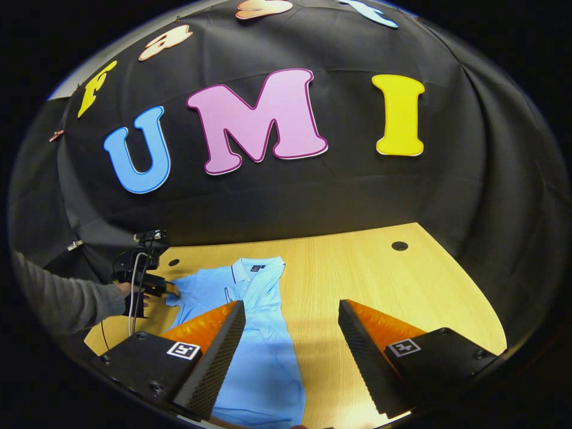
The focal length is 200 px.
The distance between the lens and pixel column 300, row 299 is 41 centimeters.
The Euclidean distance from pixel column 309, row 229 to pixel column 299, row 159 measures 28 centimeters.
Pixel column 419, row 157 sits 47 centimeters from the camera.
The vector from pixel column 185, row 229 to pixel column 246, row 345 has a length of 60 centimeters.
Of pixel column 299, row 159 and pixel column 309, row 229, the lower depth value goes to pixel column 299, row 159.
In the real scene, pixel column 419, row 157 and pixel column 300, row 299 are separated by 58 centimeters, point to point.
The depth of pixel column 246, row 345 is 29 centimeters.
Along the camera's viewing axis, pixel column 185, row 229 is 72 centimeters out.
